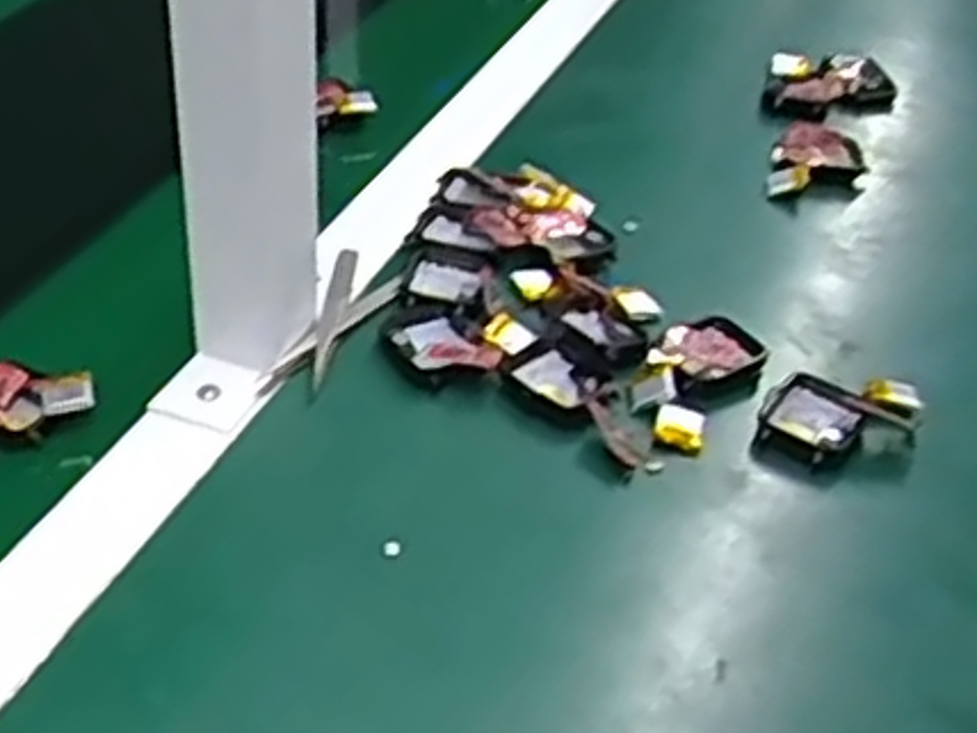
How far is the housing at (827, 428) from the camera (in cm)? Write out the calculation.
Edges: (757, 414), (916, 442)
Real size ~ 6.8 cm
Size in the image = sqrt((916 - 757)**2 + (442 - 414)**2) = 161 px
Focal length ~ 1360 px
Depth = focal length * real size / size in the image = 1360 * 6.8 / 161 = 57.4 cm
